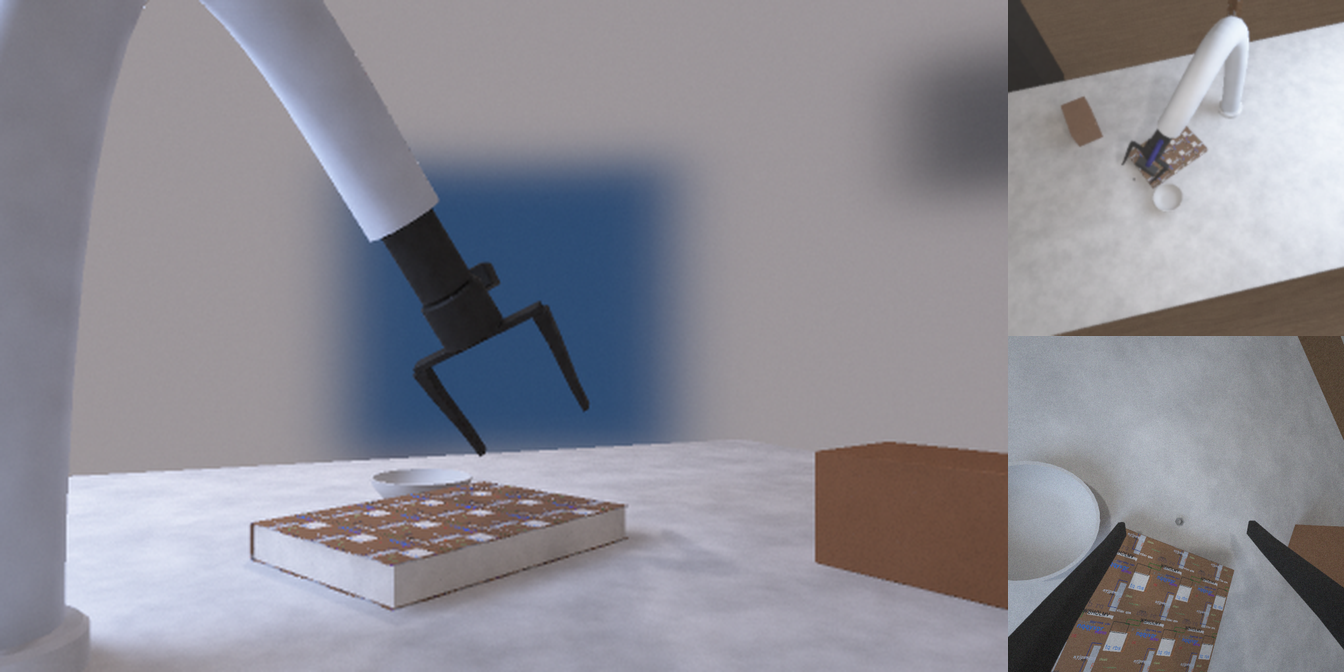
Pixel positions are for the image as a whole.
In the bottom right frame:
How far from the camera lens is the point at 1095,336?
0.184 m

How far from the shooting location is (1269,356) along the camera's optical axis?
322 millimetres

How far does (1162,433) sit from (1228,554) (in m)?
0.199

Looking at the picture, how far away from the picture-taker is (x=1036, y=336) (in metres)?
0.160

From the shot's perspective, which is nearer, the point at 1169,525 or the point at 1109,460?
the point at 1109,460

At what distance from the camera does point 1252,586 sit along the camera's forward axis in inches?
10.26

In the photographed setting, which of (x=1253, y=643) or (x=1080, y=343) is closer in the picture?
(x=1080, y=343)

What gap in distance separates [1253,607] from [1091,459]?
1.042 ft

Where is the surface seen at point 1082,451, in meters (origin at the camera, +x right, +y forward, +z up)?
(-0.100, 0.171, 0.055)

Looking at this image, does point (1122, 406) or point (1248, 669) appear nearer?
point (1122, 406)

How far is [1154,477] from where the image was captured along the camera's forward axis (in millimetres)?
202

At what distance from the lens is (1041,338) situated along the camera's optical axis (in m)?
0.162

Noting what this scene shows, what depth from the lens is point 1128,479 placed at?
0.619 ft

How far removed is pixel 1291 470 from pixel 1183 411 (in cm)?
25.3

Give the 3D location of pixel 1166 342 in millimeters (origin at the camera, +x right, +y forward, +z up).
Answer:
(-14, 223, 225)

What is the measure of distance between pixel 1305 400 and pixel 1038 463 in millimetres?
517

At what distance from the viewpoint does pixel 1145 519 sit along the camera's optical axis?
19.4cm

